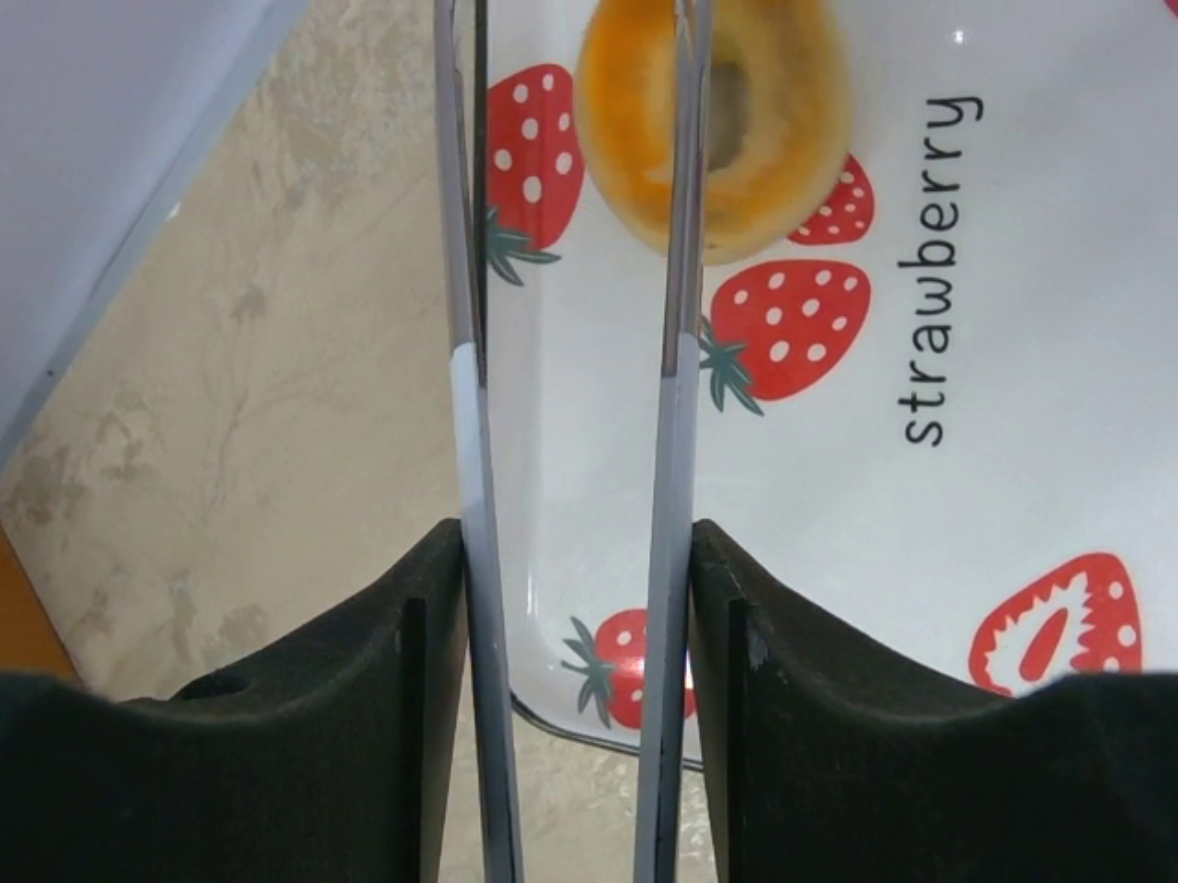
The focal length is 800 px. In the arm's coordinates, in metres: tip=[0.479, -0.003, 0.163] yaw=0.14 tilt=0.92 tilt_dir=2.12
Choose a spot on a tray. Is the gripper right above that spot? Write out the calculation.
Tray: pixel (1024, 359)
Spot straight below the gripper: (773, 471)
Gap right in the picture ≈ 0.076 m
Gap up in the picture ≈ 0.037 m
Picture right, in the arm's axes = (cos(yaw), sin(yaw)) = (cos(0.14), sin(0.14)) = (0.990, 0.140)
Picture up, in the arm's axes = (-sin(yaw), cos(yaw)) = (-0.140, 0.990)
Move = gap right × picture right + gap up × picture up = 0.076 × (0.990, 0.140) + 0.037 × (-0.140, 0.990) = (0.070, 0.047) m
Target = tip + move = (0.479, -0.003) + (0.070, 0.047) = (0.549, 0.044) m
Length of the move = √(0.070² + 0.047²) = 0.084 m
Lined up (within 0.02 m)? 0.084 ≥ 0.02, so no
